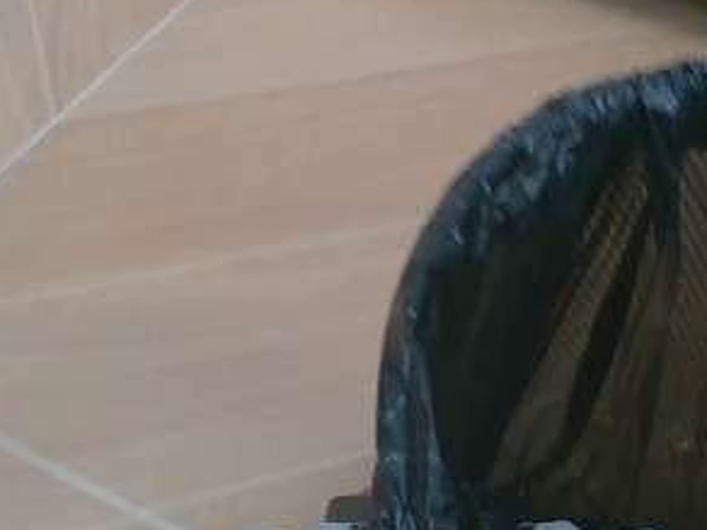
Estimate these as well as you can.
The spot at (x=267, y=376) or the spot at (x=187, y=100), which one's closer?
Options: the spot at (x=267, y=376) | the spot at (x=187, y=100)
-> the spot at (x=267, y=376)
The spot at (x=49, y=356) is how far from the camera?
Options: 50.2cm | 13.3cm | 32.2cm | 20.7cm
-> 50.2cm
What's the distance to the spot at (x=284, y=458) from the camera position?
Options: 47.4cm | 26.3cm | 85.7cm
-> 47.4cm
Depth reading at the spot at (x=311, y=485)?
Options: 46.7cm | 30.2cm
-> 46.7cm
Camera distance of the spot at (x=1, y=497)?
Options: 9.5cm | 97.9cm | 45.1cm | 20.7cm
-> 45.1cm
